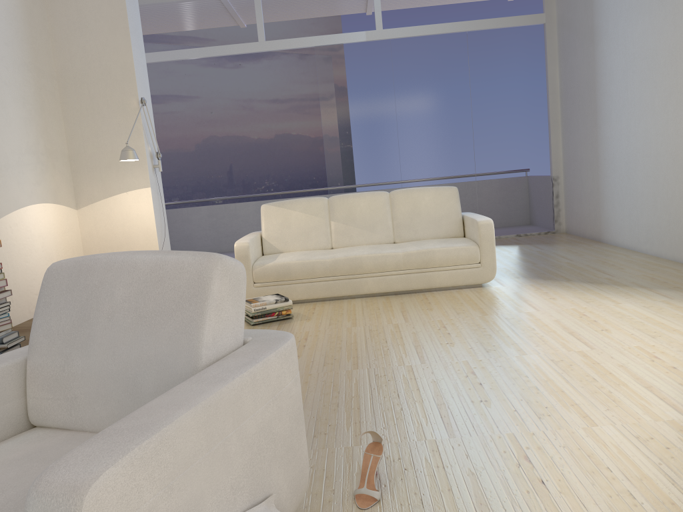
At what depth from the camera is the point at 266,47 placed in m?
7.73

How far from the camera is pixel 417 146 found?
7896 millimetres

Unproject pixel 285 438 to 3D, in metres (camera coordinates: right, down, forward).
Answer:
(-0.15, 0.49, 1.60)

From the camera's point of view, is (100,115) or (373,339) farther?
(100,115)

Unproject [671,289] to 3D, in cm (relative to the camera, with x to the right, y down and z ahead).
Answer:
(237, 24, 425)

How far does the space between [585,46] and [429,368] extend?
5.33 m

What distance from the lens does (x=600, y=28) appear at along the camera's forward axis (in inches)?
250

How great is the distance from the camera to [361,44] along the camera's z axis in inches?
304

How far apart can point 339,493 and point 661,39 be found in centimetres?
505

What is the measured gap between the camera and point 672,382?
258 cm

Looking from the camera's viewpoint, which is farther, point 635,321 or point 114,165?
point 114,165

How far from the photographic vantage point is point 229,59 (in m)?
12.9

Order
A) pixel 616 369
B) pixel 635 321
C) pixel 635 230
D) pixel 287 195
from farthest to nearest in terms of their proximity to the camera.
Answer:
pixel 287 195 > pixel 635 230 > pixel 635 321 > pixel 616 369

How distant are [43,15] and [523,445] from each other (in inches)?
206

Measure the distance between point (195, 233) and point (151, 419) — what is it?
828 cm

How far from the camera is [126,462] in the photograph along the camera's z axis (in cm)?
103

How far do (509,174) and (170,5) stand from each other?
16.6ft

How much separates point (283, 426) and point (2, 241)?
11.7 feet

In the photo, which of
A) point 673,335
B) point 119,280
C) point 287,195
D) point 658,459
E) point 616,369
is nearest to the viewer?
point 119,280

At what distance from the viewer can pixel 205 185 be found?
12.6 m

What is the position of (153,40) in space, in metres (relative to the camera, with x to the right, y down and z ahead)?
(-3.89, -4.46, 12.21)

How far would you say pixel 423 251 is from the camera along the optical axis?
193 inches

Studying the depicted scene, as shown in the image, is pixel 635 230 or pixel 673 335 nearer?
pixel 673 335
